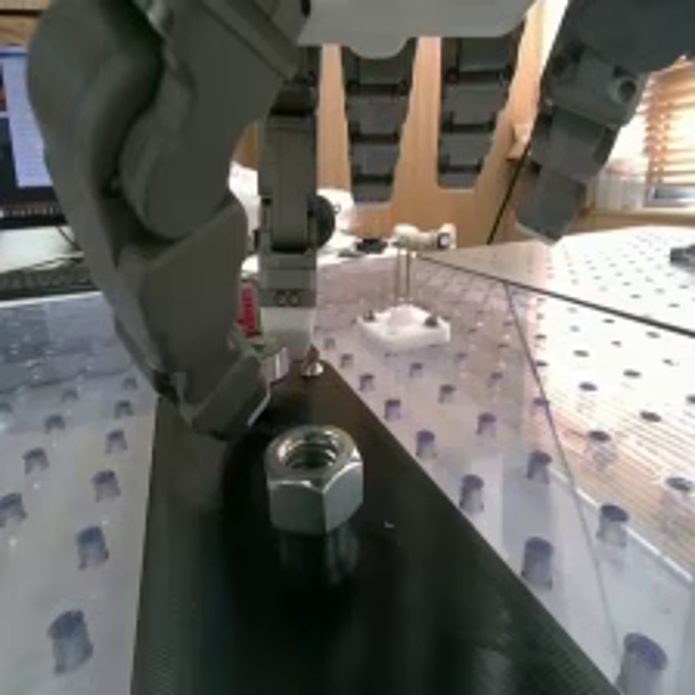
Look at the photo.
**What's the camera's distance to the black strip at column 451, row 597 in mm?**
77 millimetres

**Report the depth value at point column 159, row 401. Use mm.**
153 millimetres

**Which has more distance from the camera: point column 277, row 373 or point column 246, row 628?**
point column 277, row 373

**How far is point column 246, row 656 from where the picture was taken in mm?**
68 millimetres

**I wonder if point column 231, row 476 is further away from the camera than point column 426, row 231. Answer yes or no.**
no

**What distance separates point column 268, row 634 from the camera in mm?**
71 millimetres

